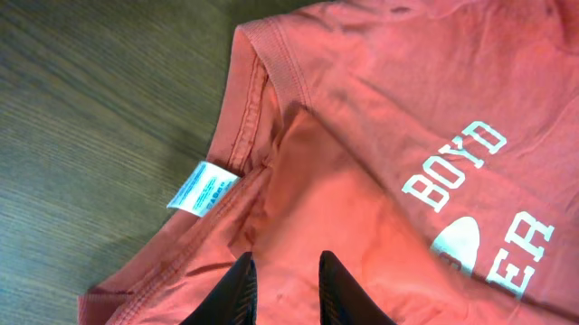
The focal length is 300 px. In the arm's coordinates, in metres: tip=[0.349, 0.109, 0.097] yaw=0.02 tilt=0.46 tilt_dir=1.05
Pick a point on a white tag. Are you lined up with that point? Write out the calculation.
White tag: pixel (210, 181)
Where the gripper would land: (249, 203)
Offset right in the picture ≈ -0.025 m
Offset up in the picture ≈ 0.014 m
Picture right, in the arm's axes = (cos(yaw), sin(yaw)) = (cos(0.02), sin(0.02)) = (1.000, 0.020)
Picture up, in the arm's axes = (-sin(yaw), cos(yaw)) = (-0.020, 1.000)
Move = offset right × picture right + offset up × picture up = -0.025 × (1.000, 0.020) + 0.014 × (-0.020, 1.000) = (-0.025, 0.013) m
New position = tip + move = (0.349, 0.109) + (-0.025, 0.013) = (0.324, 0.122) m
Length of the move = √((-0.025)² + 0.013²) = 0.028 m
Lined up (within 0.02 m)? 0.028 ≥ 0.02, so no
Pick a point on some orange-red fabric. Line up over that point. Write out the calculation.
Orange-red fabric: pixel (366, 80)
Where the gripper would land: (249, 203)
Offset right in the picture ≈ 0.085 m
Offset up in the picture ≈ 0.086 m
Picture right, in the arm's axes = (cos(yaw), sin(yaw)) = (cos(0.02), sin(0.02)) = (1.000, 0.020)
Picture up, in the arm's axes = (-sin(yaw), cos(yaw)) = (-0.020, 1.000)
Move = offset right × picture right + offset up × picture up = 0.085 × (1.000, 0.020) + 0.086 × (-0.020, 1.000) = (0.083, 0.088) m
New position = tip + move = (0.349, 0.109) + (0.083, 0.088) = (0.432, 0.197) m
Length of the move = √(0.083² + 0.088²) = 0.121 m
Lined up already (within 0.02 m)? 0.121 ≥ 0.02, so no
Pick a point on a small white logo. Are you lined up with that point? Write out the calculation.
Small white logo: pixel (457, 242)
Where the gripper would land: (249, 203)
Offset right in the picture ≈ 0.176 m
Offset up in the picture ≈ -0.042 m
Picture right, in the arm's axes = (cos(yaw), sin(yaw)) = (cos(0.02), sin(0.02)) = (1.000, 0.020)
Picture up, in the arm's axes = (-sin(yaw), cos(yaw)) = (-0.020, 1.000)
Move = offset right × picture right + offset up × picture up = 0.176 × (1.000, 0.020) + (-0.042) × (-0.020, 1.000) = (0.177, -0.038) m
New position = tip + move = (0.349, 0.109) + (0.177, -0.038) = (0.526, 0.071) m
Length of the move = √(0.177² + (-0.038)²) = 0.181 m
Lined up (within 0.02 m)? 0.181 ≥ 0.02, so no
